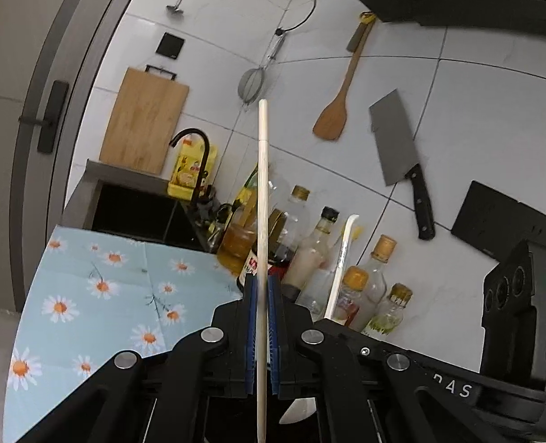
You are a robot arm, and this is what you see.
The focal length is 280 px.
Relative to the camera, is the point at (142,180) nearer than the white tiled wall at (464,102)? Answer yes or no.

No

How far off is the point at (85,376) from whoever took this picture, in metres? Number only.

0.237

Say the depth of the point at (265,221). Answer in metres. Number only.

0.135

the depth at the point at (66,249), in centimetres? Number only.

43.3

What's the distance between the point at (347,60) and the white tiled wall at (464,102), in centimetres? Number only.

35.6

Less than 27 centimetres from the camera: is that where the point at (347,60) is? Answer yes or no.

No

